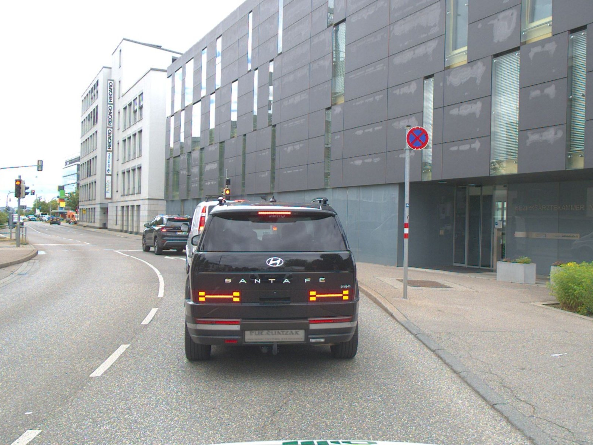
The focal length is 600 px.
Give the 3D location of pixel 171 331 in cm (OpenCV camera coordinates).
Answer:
(-176, 146, 841)

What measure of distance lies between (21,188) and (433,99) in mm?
21241

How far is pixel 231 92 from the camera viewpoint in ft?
117

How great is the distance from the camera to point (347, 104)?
23.5 meters

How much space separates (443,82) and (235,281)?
14.5 m

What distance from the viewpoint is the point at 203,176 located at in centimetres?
4059

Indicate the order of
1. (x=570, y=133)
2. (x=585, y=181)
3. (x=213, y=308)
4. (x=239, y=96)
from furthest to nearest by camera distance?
1. (x=239, y=96)
2. (x=585, y=181)
3. (x=570, y=133)
4. (x=213, y=308)

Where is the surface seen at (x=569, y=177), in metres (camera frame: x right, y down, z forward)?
(7.61, -1.20, 16.66)

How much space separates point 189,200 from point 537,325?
3678 cm

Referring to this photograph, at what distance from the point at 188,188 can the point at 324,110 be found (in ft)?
68.1

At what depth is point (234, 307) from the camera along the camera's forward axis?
573cm

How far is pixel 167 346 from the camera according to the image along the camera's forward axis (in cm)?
731

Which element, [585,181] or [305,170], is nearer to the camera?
[585,181]

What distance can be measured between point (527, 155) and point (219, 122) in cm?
2469

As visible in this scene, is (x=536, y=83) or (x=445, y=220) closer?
(x=536, y=83)

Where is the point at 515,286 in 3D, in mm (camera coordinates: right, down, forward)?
(5147, 1444, 14074)

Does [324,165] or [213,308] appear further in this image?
[324,165]

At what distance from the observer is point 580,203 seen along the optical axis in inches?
693

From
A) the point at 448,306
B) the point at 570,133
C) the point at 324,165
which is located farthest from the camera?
the point at 324,165

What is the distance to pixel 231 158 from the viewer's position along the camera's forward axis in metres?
35.3

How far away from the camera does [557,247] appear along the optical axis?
18.3 meters

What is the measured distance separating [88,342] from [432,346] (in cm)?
430

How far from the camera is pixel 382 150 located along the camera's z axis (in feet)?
70.5
